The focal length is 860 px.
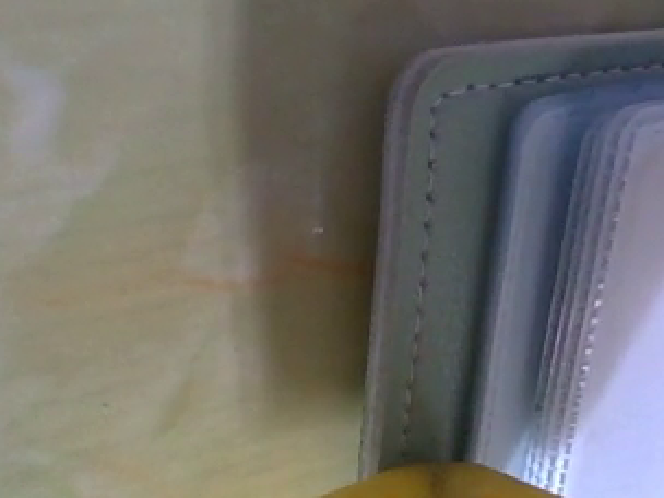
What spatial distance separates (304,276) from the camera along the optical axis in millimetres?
82

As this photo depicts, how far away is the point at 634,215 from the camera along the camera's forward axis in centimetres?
8.5

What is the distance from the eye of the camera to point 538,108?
7.9cm

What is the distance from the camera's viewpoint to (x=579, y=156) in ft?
0.268

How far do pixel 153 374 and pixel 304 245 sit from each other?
0.017 meters

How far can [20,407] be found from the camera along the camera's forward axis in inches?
2.93

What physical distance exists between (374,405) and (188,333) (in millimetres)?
21

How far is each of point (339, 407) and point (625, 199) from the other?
3.7 centimetres

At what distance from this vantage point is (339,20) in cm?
7.2

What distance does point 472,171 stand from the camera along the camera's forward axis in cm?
8.0

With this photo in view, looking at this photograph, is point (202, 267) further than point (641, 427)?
No

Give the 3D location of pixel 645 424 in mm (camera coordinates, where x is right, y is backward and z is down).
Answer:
(38, -103, 22)

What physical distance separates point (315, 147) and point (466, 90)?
1.5cm

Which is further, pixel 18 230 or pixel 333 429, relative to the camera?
pixel 333 429

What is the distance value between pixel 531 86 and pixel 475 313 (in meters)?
0.024

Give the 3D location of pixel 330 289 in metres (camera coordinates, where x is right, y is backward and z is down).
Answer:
(0.000, -0.084, 0.004)

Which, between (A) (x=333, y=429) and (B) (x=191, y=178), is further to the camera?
(A) (x=333, y=429)

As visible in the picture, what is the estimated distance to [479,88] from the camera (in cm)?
7.7

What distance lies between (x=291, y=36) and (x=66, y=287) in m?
0.027

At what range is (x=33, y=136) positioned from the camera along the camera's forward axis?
6.5 cm

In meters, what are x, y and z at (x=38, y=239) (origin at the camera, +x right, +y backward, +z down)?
(-0.022, -0.069, -0.001)
